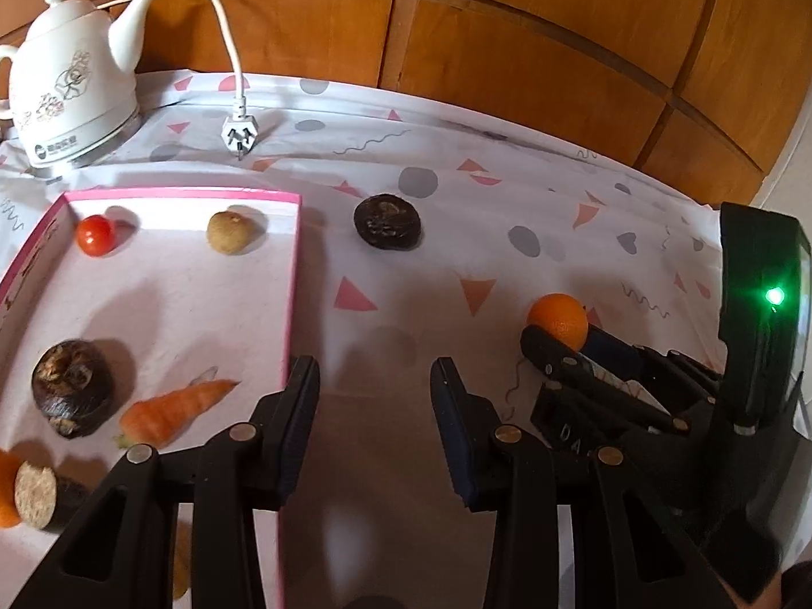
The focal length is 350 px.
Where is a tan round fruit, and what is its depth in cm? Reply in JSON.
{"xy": [231, 231], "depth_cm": 18.6}
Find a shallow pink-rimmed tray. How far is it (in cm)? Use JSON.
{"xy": [170, 308], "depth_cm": 16.9}
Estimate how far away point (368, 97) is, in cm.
35.0
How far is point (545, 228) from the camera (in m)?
0.284
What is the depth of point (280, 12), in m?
0.301
